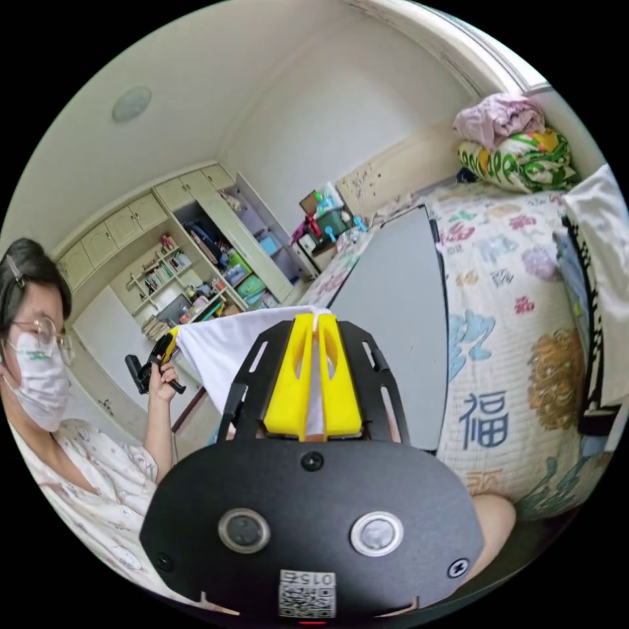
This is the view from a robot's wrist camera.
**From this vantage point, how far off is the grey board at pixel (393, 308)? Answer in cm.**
72.8

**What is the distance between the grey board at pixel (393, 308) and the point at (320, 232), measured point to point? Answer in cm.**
300.7

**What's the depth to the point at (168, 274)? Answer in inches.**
125.7

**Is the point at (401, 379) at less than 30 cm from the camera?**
no

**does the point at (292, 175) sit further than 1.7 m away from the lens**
yes

